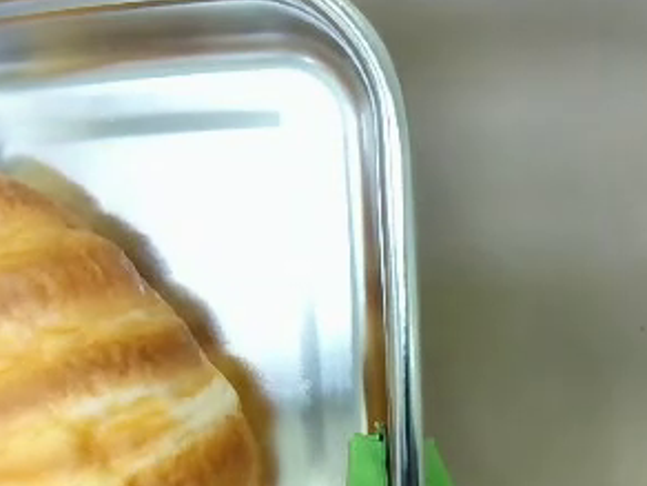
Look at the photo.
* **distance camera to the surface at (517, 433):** 192 mm
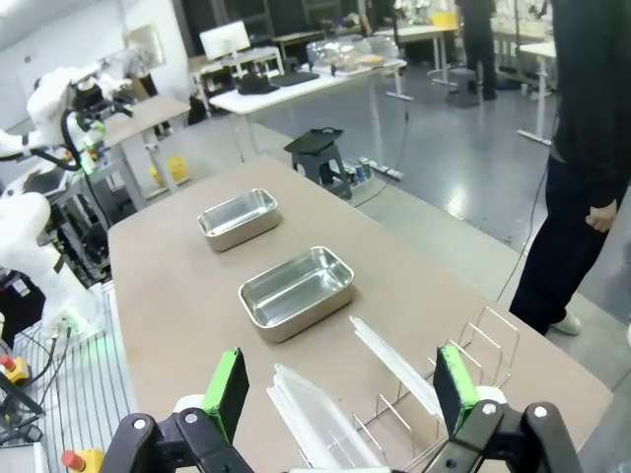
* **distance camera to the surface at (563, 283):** 976 mm
